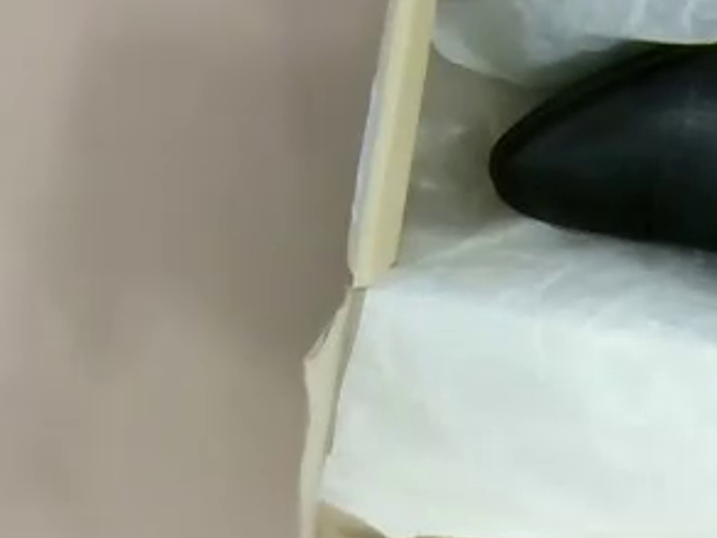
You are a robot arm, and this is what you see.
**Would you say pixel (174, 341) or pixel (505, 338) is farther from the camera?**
Pixel (174, 341).

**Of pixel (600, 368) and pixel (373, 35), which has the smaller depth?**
Pixel (600, 368).

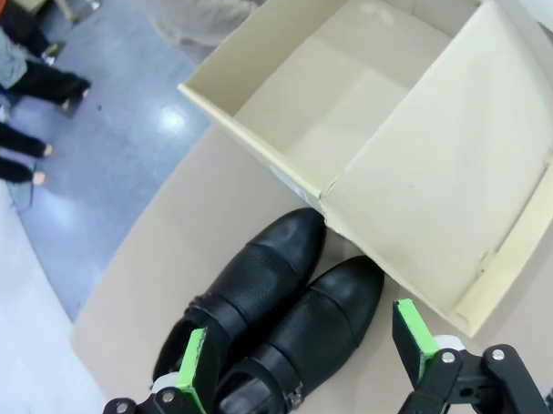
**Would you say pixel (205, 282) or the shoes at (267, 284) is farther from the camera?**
Pixel (205, 282).

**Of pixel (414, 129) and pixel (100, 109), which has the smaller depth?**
Pixel (414, 129).

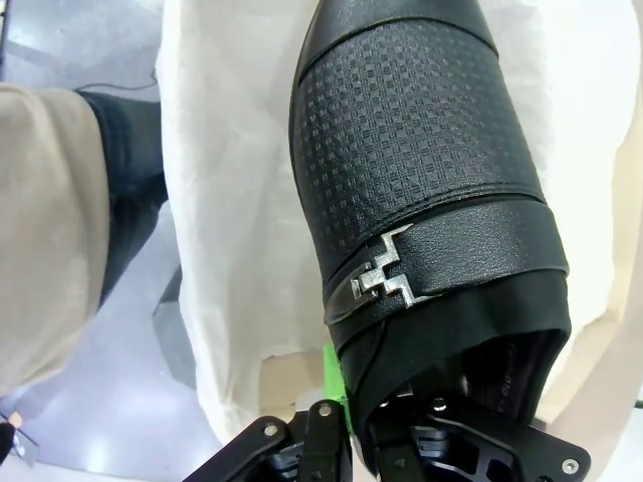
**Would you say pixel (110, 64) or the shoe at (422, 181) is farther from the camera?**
Pixel (110, 64).

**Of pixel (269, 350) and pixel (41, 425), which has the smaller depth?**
Pixel (269, 350).

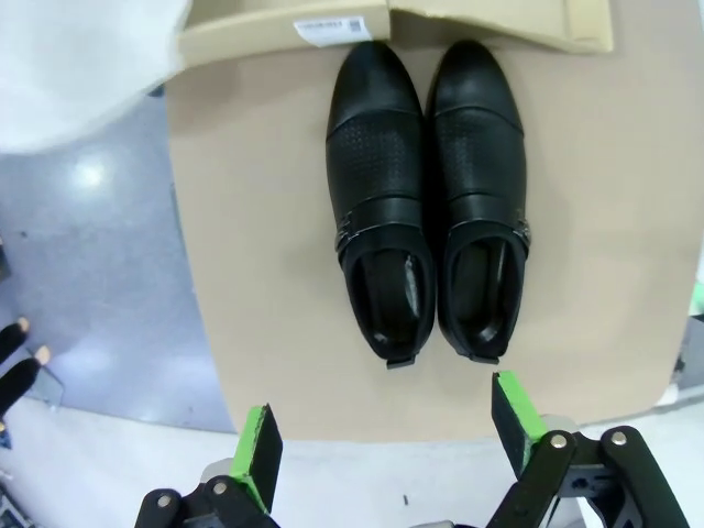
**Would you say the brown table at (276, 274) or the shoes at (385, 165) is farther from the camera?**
The brown table.

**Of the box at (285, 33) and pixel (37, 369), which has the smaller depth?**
The box at (285, 33).

